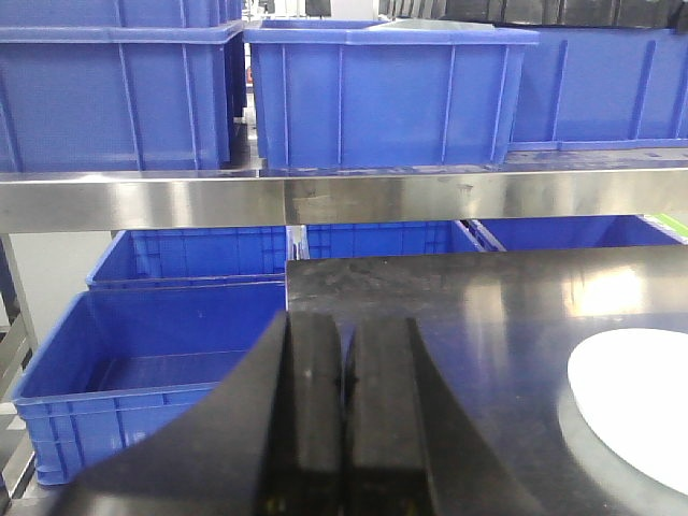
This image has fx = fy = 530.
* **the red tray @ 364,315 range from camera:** not in frame
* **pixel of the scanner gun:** no scanner gun in view
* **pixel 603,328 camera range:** 484 mm
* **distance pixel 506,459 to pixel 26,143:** 583 mm
